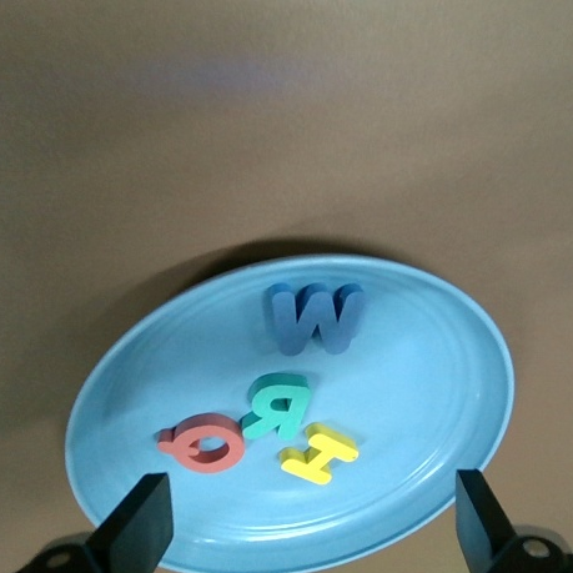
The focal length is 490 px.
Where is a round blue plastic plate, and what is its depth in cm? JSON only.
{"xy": [421, 386], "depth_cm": 23.7}
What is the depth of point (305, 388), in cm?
21.4
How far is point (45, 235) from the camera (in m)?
0.17
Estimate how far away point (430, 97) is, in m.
0.17
